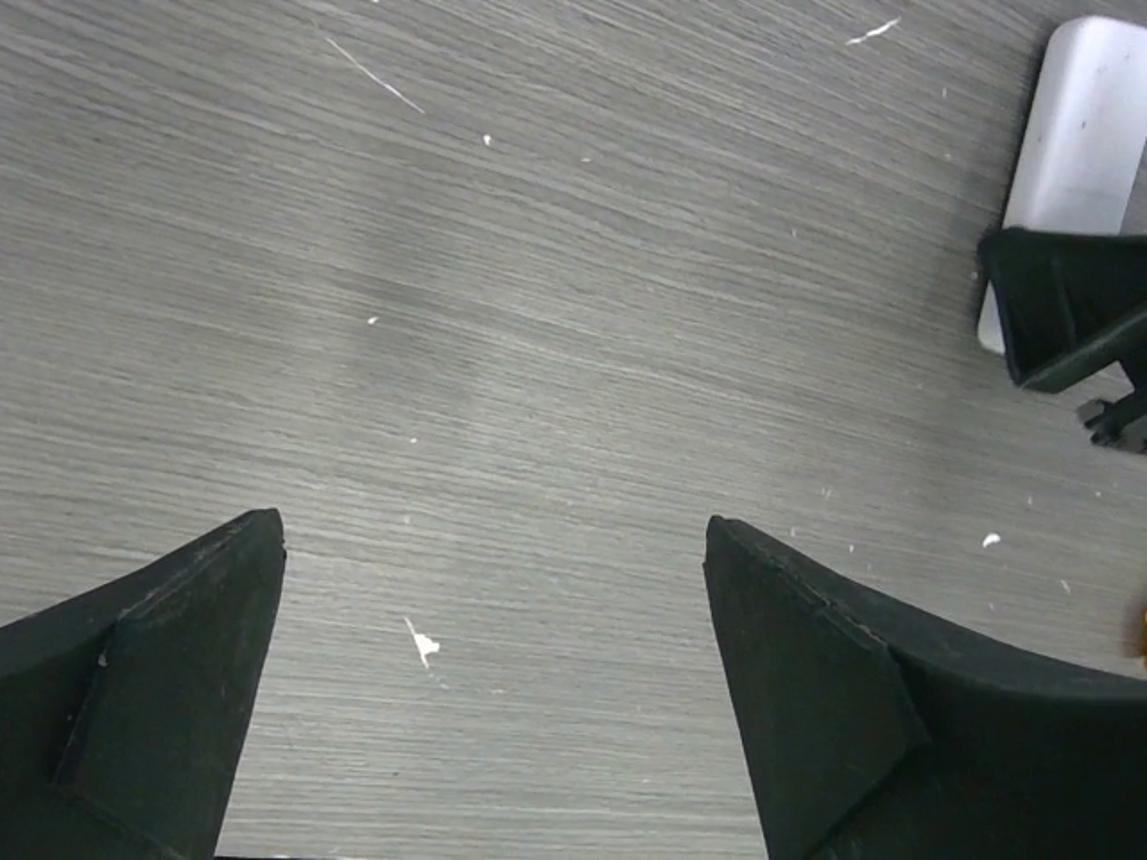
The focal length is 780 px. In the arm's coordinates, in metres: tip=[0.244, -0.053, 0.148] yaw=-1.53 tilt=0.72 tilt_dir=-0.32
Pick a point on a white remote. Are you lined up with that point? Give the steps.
White remote: pixel (1081, 153)
Going straight down, the gripper lands at: (384, 408)
Offset right in the picture ≈ 0.282 m
Offset up in the picture ≈ 0.095 m
Picture right, in the arm's axes = (cos(yaw), sin(yaw)) = (cos(-1.53), sin(-1.53)) = (0.041, -0.999)
Picture up, in the arm's axes = (-sin(yaw), cos(yaw)) = (0.999, 0.041)
Move = offset right × picture right + offset up × picture up = 0.282 × (0.041, -0.999) + 0.095 × (0.999, 0.041) = (0.106, -0.278) m
New position = tip + move = (0.244, -0.053) + (0.106, -0.278) = (0.350, -0.331) m
Distance to move = √(0.106² + (-0.278)²) = 0.298 m
Lined up (within 0.02 m)? 0.298 ≥ 0.02, so no
